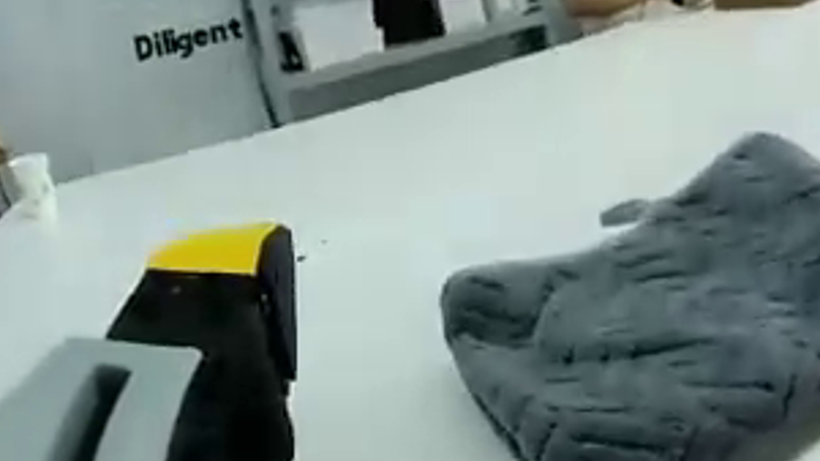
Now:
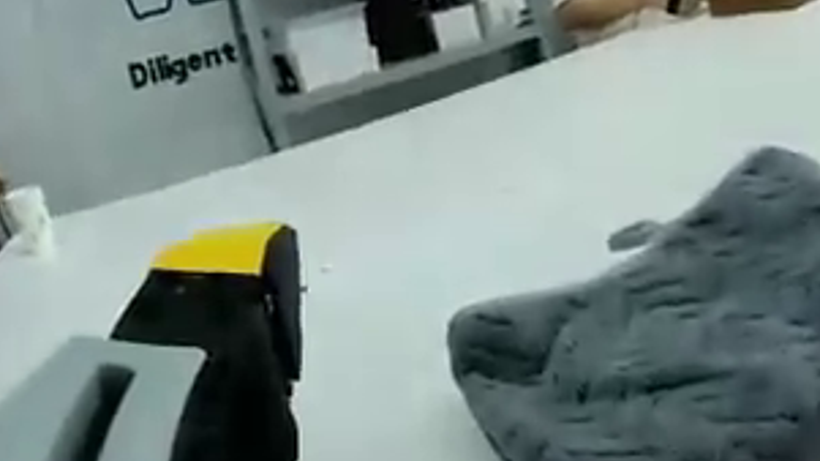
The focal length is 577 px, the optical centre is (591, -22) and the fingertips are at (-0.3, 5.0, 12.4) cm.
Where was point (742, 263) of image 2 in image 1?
[728, 241]
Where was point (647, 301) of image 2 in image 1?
[635, 274]
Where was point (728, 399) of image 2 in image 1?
[705, 365]
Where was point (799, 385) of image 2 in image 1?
[775, 356]
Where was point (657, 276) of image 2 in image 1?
[646, 251]
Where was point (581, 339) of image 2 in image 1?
[569, 306]
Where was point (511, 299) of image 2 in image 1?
[504, 265]
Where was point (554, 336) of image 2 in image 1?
[543, 302]
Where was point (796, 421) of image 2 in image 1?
[770, 389]
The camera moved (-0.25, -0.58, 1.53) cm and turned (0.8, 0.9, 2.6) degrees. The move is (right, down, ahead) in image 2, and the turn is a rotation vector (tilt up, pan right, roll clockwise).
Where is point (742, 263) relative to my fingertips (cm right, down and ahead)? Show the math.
Match in image 1: (728, 241)
Lens distortion: too large to triangulate
Estimated depth: about 27.3 cm
Right of the camera: about 8.0 cm
Down from the camera: about 15.2 cm
From the fingertips = (right, down, depth) - fingertips = (8.0, 15.2, 27.3) - (-0.3, 5.0, 12.4) = (8.3, 10.2, 14.9) cm
If I closed now, would that point be between the fingertips? no
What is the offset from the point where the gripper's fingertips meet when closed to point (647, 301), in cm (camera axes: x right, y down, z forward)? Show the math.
Match in image 1: (635, 274)
Lens distortion: too large to triangulate
Estimated depth: about 26.3 cm
Right of the camera: about 2.9 cm
Down from the camera: about 16.6 cm
From the fingertips = (right, down, depth) - fingertips = (2.9, 16.6, 26.3) - (-0.3, 5.0, 12.4) = (3.2, 11.6, 13.9) cm
If I closed now, would that point be between the fingertips? no
